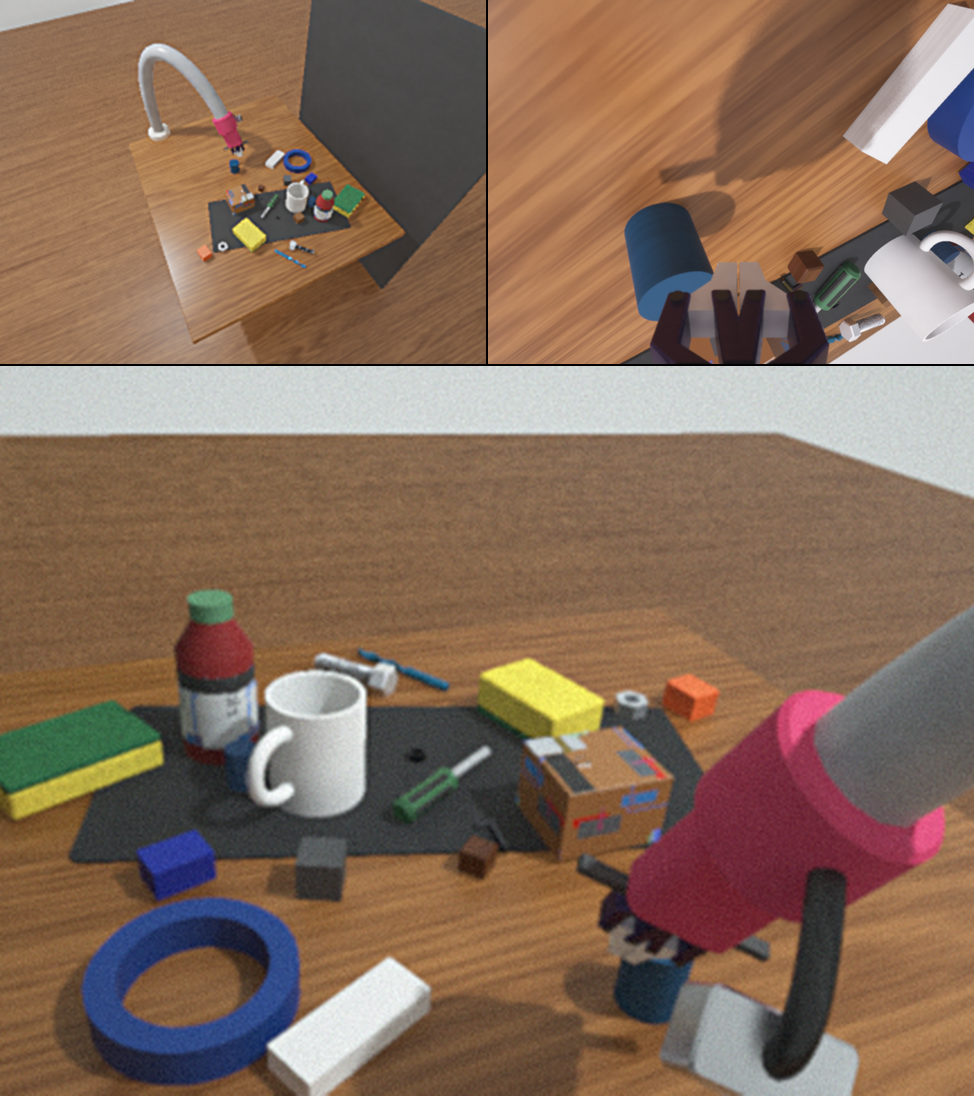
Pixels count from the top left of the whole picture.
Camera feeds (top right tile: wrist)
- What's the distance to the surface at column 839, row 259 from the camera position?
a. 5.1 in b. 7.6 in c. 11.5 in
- c
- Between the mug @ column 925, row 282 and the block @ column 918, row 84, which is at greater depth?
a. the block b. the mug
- b
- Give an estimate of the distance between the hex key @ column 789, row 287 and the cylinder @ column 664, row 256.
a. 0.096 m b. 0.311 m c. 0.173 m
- c
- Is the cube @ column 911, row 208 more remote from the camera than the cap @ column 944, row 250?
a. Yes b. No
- b
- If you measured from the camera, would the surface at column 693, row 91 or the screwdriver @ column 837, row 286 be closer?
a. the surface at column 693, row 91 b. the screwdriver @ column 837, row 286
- a
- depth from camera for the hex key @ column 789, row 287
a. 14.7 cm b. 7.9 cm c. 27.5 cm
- c
